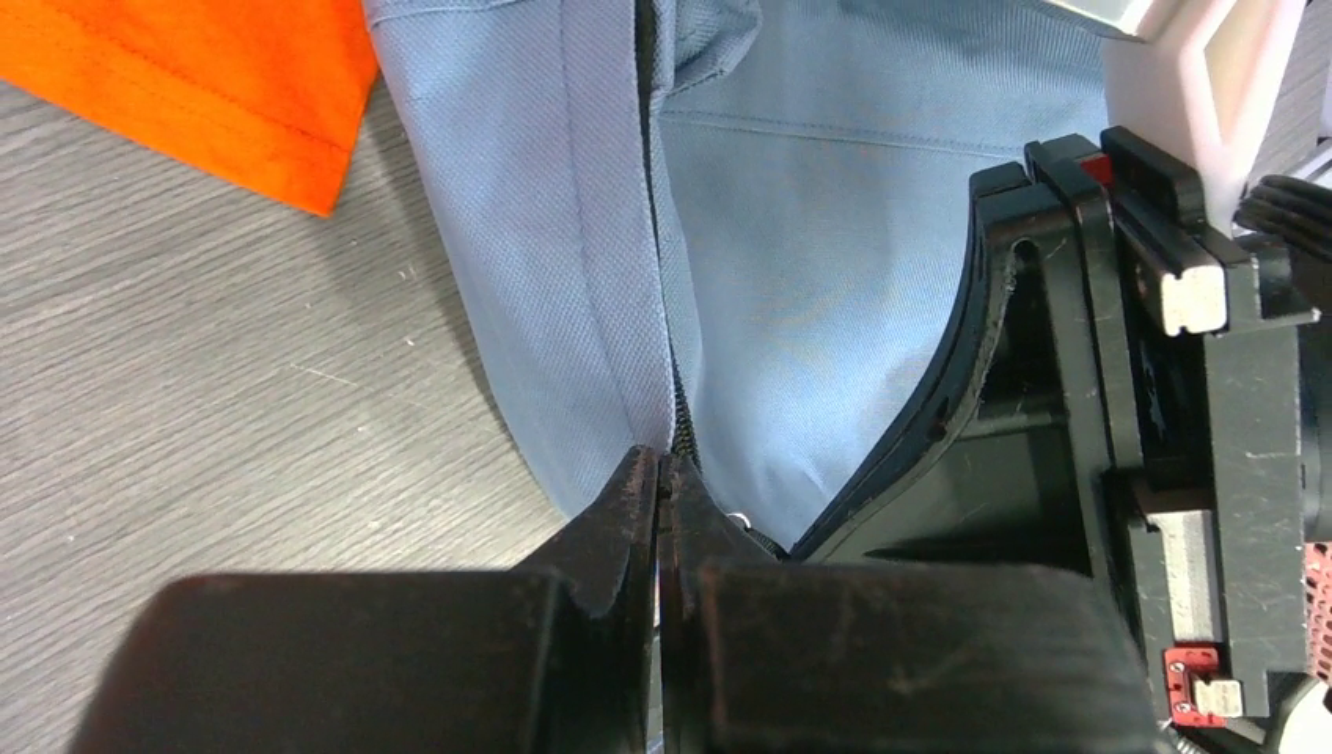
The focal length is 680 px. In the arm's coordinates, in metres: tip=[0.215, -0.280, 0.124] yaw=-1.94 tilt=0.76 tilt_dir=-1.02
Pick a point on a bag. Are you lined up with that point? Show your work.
Bag: pixel (701, 157)
Spot straight below the gripper: (608, 430)
Gap right in the image: about 0.053 m
Gap up in the image: about 0.066 m
Image right, in the arm's axes = (cos(yaw), sin(yaw)) = (cos(-1.94), sin(-1.94)) = (-0.361, -0.933)
Image up, in the arm's axes = (-sin(yaw), cos(yaw)) = (0.933, -0.361)
Move = gap right * image right + gap up * image up = 0.053 * (-0.361, -0.933) + 0.066 * (0.933, -0.361) = (0.042, -0.073) m
Target = tip + move = (0.215, -0.280) + (0.042, -0.073) = (0.257, -0.353) m
Length of the move = sqrt(0.042^2 + (-0.073)^2) = 0.084 m
Lined up (within 0.02 m)? 0.084 >= 0.02, so no
